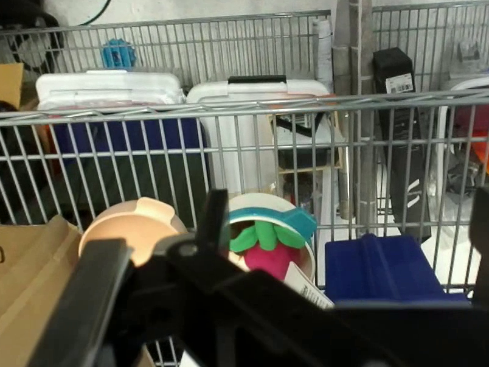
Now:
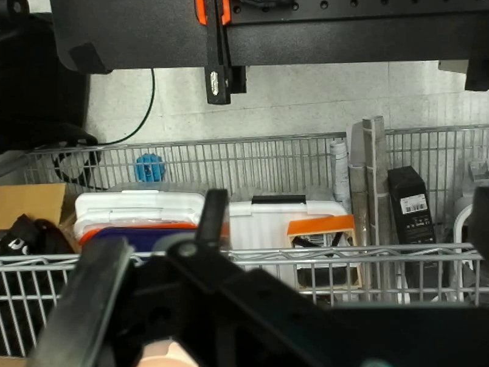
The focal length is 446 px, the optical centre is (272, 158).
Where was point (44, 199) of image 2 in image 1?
[0, 80]
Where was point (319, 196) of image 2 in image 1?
[300, 77]
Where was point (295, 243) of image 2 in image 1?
[275, 125]
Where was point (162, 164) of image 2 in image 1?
[131, 49]
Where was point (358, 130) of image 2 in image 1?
[344, 6]
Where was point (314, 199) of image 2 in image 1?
[295, 78]
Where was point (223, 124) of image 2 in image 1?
[197, 5]
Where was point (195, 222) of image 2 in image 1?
[168, 103]
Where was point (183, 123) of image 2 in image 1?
[152, 4]
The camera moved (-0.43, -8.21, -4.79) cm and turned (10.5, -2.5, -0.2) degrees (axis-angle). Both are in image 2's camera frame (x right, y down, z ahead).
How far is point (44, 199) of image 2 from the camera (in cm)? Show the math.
In image 1: (0, 80)
Lens distortion: small
Without the rotation = (0, 80) rotated by (-10.5, 2.5, 0.2) degrees = (30, 163)
Shift in y = 163 - 199 = -36 px
Pixels from centre = 163 - 158 = 5 px
Depth = (focal length * move down - pixels from centre * move ahead) / shift = (446 * (-8.21) - 5 * (-4.79)) / (-36) = (-3661.66 - (-23.95)) / (-36) = -3637.71 / (-36) = 101.0 cm
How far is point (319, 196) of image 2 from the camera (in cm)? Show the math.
In image 1: (300, 77)
Lens distortion: small
Without the rotation = (300, 77) rotated by (-10.5, 2.5, 0.2) degrees = (319, 160)
Shift in y = 160 - 196 = -36 px
Pixels from centre = 160 - 158 = 2 px
Depth = (focal length * move down - pixels from centre * move ahead) / shift = (446 * (-8.21) - 2 * (-4.79)) / (-36) = (-3661.66 - (-9.58)) / (-36) = -3652.08 / (-36) = 101.4 cm
